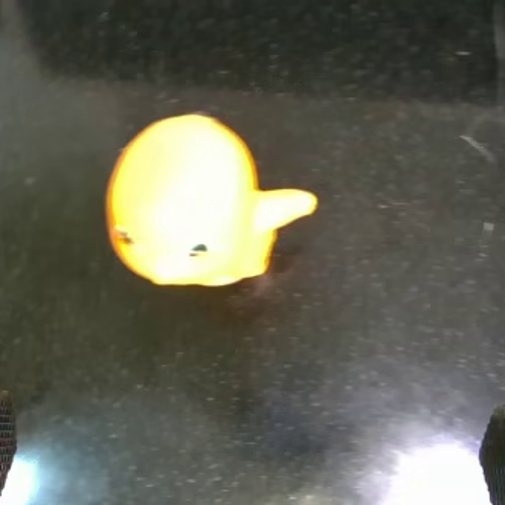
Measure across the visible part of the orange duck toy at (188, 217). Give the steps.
Actual span ≈ 6.8 cm
Endpoints: (142, 277), (245, 145)
Span in pixels = √((245 − 142)² + (277 − 145)²) = 167 px
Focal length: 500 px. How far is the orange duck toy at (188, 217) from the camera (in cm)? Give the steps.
Distance from the camera = focal length × actual span ÷ span in pixels = 500 × 6.8 ÷ 167 = 20.4 cm
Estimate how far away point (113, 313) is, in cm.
31.7
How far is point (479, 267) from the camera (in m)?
0.29
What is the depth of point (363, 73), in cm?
32.5
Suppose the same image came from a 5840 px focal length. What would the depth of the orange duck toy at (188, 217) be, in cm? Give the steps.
Distance from the camera = focal length × actual span ÷ span in pixels = 5840 × 6.8 ÷ 167 = 237.8 cm
